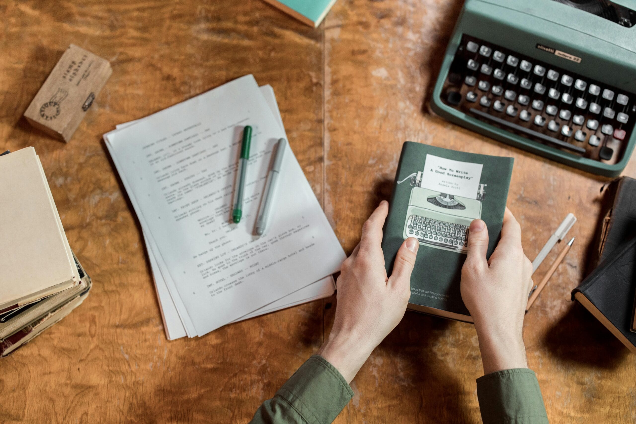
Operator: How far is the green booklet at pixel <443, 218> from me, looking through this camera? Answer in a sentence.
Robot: The green booklet at pixel <443, 218> lies at roughly 28.6 in from the camera.
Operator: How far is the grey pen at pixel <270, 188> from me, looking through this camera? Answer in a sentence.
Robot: The grey pen at pixel <270, 188> lies at roughly 30.2 in from the camera.
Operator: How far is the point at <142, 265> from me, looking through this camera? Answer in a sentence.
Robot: The point at <142, 265> lies at roughly 29.8 in from the camera.
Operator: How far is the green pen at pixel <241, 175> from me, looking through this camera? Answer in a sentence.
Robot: The green pen at pixel <241, 175> lies at roughly 30.4 in from the camera.
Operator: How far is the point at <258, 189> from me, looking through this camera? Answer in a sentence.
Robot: The point at <258, 189> lies at roughly 30.7 in from the camera.
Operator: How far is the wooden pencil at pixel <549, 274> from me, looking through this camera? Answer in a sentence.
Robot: The wooden pencil at pixel <549, 274> lies at roughly 29.2 in from the camera.
